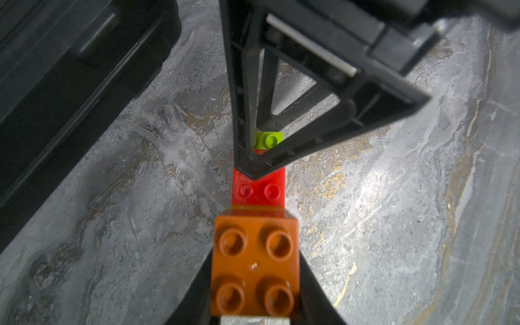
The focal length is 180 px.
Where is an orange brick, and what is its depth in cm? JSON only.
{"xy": [255, 267], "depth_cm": 6.4}
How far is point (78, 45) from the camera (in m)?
0.117
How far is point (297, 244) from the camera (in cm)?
6.6
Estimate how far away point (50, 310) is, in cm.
15.0
